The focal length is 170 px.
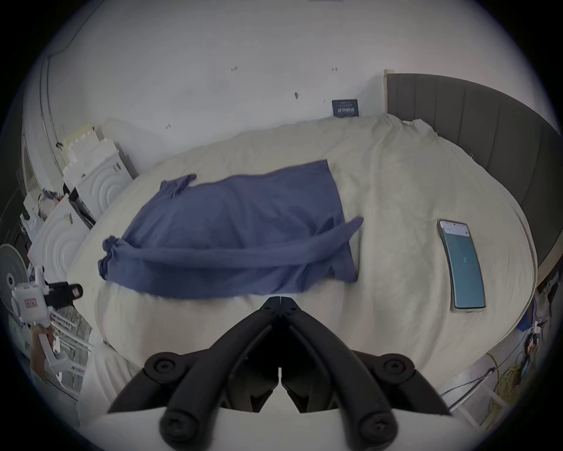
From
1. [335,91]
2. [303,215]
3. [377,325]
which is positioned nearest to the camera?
[377,325]

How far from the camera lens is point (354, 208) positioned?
274mm

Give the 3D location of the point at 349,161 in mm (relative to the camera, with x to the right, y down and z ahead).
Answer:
(173, -163, 381)

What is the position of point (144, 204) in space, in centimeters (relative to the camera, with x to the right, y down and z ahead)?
(-55.4, -8.4, 51.8)

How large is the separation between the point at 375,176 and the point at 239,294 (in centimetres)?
35.2

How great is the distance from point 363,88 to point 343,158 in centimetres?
87.6

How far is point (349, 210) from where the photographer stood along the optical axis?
0.896 feet

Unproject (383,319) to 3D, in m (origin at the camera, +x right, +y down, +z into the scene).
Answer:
(0.118, 0.108, 0.150)

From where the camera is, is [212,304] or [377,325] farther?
[212,304]

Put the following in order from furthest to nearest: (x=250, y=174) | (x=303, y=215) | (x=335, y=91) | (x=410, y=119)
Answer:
1. (x=335, y=91)
2. (x=410, y=119)
3. (x=250, y=174)
4. (x=303, y=215)

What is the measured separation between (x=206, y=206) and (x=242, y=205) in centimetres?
10.3

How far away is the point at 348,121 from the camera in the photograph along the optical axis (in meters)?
0.706

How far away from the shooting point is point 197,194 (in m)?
0.417

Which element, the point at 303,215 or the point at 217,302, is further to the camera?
the point at 303,215

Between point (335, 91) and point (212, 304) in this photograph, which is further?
point (335, 91)

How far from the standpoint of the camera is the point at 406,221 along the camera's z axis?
232mm

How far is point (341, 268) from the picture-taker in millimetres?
201

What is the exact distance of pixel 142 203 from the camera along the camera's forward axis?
535 mm

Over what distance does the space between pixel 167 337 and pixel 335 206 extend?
0.355m

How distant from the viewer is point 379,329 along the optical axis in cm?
14.3

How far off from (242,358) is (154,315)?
0.273 metres

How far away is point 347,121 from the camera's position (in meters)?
0.720

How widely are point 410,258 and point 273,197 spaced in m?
0.271
